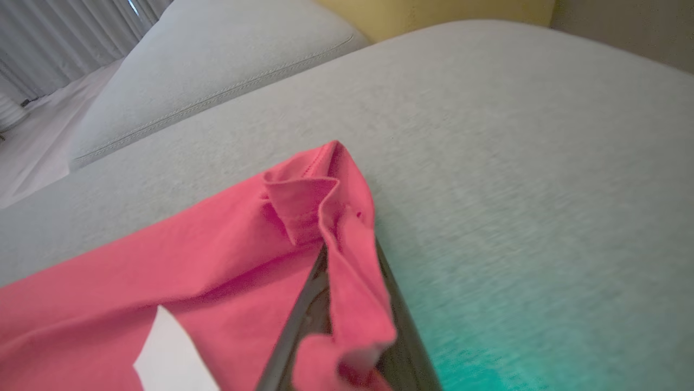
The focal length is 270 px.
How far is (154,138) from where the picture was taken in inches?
9.86

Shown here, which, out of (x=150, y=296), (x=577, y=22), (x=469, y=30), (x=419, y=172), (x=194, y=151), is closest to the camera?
(x=150, y=296)

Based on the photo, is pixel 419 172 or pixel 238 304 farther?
pixel 419 172

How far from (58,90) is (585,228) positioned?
3987 mm

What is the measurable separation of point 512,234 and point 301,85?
0.223 meters

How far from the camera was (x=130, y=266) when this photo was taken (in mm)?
124

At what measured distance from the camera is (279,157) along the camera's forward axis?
16.9cm

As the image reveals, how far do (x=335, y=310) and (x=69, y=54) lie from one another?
3967mm

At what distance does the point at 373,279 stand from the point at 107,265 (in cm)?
13.5

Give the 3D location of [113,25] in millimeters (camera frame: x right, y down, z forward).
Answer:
(-2256, -1855, 2439)

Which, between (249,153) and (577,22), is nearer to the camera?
(249,153)

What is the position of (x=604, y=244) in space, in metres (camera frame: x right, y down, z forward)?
(0.098, 0.010, 0.098)

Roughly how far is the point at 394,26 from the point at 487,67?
11.73 inches

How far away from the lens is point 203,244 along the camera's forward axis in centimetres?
12.2

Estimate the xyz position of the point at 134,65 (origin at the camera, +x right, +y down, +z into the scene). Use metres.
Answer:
(-0.427, -0.304, 0.519)

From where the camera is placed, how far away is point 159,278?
0.116 meters

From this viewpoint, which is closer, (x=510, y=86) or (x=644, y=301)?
(x=644, y=301)

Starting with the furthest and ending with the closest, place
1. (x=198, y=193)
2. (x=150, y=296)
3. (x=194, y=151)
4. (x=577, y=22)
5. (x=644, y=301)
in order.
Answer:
(x=577, y=22), (x=194, y=151), (x=198, y=193), (x=150, y=296), (x=644, y=301)

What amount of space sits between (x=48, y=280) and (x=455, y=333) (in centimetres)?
19.1

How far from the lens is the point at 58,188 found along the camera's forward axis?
0.231m

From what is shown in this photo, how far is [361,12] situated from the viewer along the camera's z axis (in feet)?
1.549

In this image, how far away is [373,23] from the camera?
1.484 ft

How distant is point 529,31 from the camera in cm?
24.1
